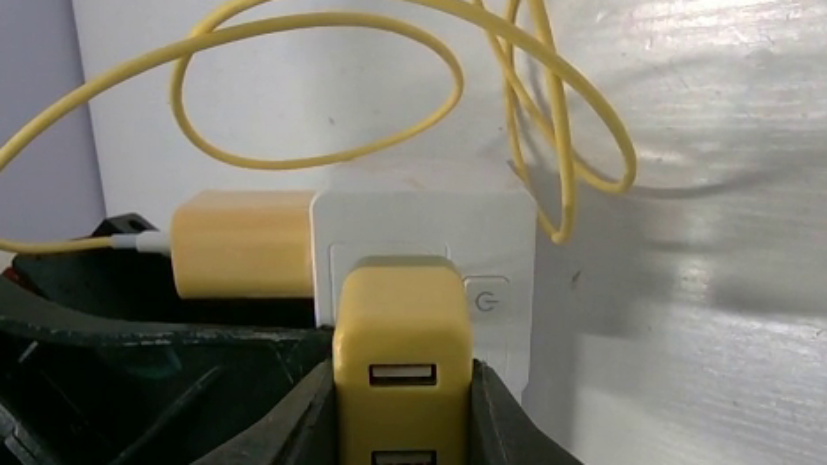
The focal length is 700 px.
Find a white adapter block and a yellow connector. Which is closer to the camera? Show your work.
White adapter block: at (470, 214), depth ≈ 18.1 cm
Yellow connector: at (403, 329), depth ≈ 12.9 cm
Depths: 12.9 < 18.1
Closer to the camera: yellow connector
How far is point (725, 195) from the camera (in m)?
0.178
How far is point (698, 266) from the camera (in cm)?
18.7
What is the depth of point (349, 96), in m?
0.300
